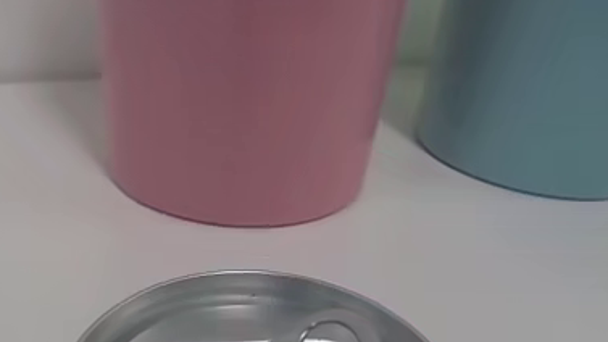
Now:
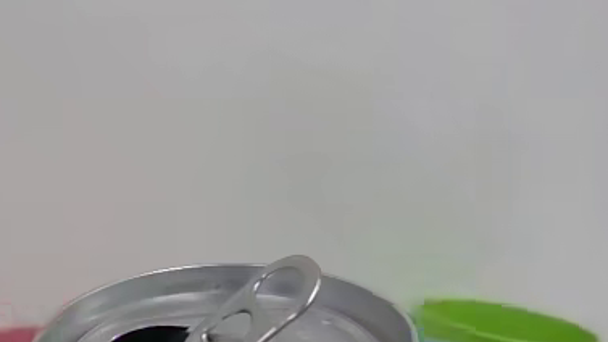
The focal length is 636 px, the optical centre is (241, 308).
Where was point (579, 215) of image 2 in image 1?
out of view
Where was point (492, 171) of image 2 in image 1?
out of view
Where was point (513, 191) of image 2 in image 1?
out of view
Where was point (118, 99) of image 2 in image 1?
out of view
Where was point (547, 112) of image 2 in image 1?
out of view
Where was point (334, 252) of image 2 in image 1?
out of view
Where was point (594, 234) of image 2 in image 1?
out of view
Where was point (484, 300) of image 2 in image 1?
out of view
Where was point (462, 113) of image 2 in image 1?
out of view
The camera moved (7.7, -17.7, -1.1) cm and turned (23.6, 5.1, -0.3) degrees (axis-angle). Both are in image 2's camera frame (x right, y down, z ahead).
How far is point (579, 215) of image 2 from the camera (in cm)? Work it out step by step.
Match in image 1: out of view, so can't triangulate
Depth by eye ≈ 69.9 cm
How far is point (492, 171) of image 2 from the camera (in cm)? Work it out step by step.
Match in image 1: out of view, so can't triangulate
Depth by eye ≈ 63.2 cm
